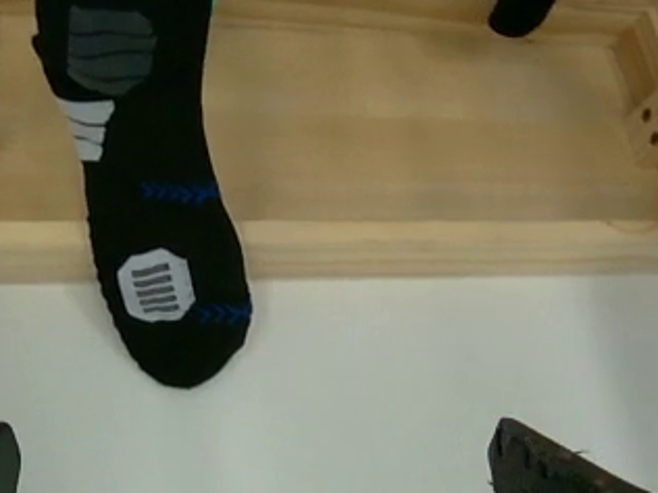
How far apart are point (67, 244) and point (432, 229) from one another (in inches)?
9.21

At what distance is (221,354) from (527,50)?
405 mm

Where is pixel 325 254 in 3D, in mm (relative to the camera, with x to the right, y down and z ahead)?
(-3, 6, 536)

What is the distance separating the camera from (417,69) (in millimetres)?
686

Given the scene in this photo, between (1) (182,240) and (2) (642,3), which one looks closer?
(1) (182,240)

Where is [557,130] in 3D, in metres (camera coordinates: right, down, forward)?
(0.182, -0.092, 0.695)

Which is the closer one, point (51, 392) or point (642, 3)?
point (51, 392)

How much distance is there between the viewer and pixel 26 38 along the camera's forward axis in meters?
0.592

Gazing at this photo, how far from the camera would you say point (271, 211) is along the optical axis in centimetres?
57.7

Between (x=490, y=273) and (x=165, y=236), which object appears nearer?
(x=165, y=236)

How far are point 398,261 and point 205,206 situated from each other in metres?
0.161

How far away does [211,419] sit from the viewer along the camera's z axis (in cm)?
49.1

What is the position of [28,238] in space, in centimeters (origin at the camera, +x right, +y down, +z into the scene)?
(-17.6, -0.5, 46.4)

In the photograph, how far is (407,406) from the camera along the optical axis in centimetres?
53.5

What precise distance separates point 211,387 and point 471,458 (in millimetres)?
175

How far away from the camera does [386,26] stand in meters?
0.688

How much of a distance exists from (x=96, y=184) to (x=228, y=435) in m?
0.171

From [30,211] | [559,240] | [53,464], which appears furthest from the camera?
[559,240]

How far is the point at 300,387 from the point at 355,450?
5.2 centimetres

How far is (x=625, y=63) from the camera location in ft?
2.441

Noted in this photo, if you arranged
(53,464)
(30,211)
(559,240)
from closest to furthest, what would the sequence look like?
1. (53,464)
2. (30,211)
3. (559,240)

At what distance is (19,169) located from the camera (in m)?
0.536

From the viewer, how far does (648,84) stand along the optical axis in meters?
0.719
